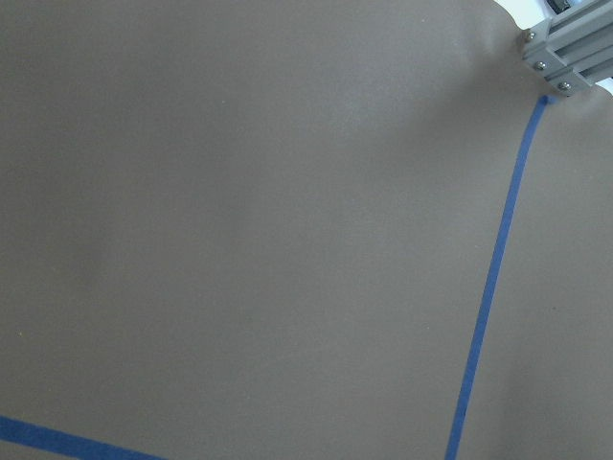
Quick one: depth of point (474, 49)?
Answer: 360 millimetres, roughly.
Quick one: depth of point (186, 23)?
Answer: 266 millimetres, roughly.
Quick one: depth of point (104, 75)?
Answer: 245 millimetres, roughly.
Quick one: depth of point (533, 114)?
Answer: 381 millimetres, roughly.
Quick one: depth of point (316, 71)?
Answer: 300 millimetres, roughly.
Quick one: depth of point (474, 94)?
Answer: 356 millimetres, roughly.
